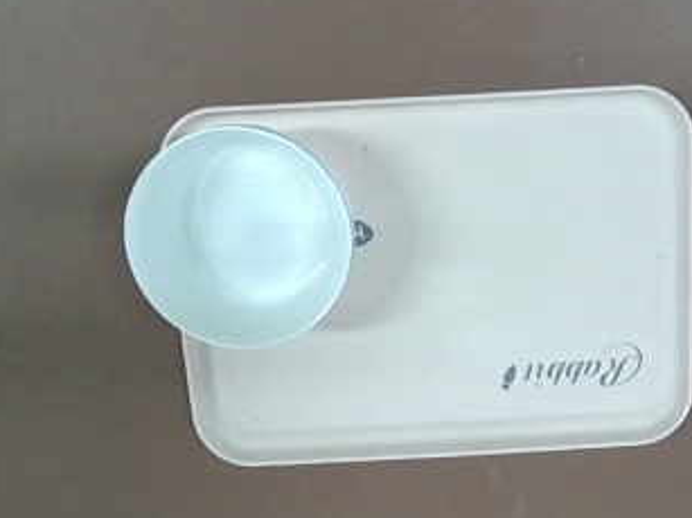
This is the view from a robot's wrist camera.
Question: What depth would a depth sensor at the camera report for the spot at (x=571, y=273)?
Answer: approximately 20.1 inches

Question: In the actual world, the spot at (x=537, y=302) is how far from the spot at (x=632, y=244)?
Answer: approximately 2.6 inches

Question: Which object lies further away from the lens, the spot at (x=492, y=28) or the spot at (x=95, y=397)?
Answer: the spot at (x=95, y=397)

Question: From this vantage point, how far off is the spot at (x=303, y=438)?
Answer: approximately 21.7 inches

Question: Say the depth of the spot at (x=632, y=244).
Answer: approximately 19.7 inches

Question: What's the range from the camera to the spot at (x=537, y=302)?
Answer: approximately 20.3 inches

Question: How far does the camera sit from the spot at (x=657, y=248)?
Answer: approximately 19.7 inches

